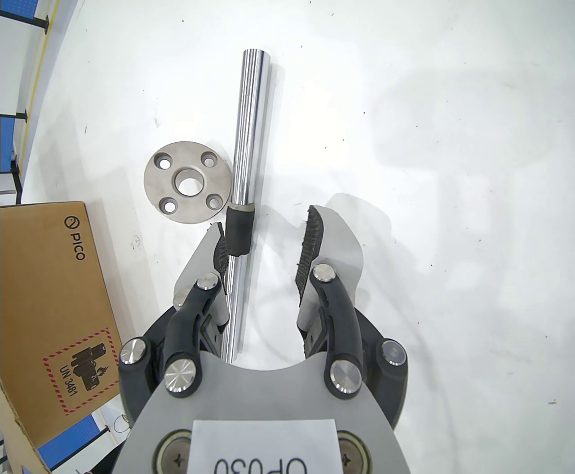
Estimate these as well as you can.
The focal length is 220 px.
[INFO] camera-to-point (373,99) distance: 9.9 cm
[INFO] 3D dist point (66,274) to point (288,151): 34.5 cm
[INFO] camera-to-point (66,274) distance: 29.1 cm
[INFO] farther from camera (point (116,237) vs point (310,122)): point (116,237)
[INFO] point (85,89) / point (373,99) distance: 33.6 cm
[INFO] estimated 3D distance, point (310,122) to point (116,237): 27.8 cm
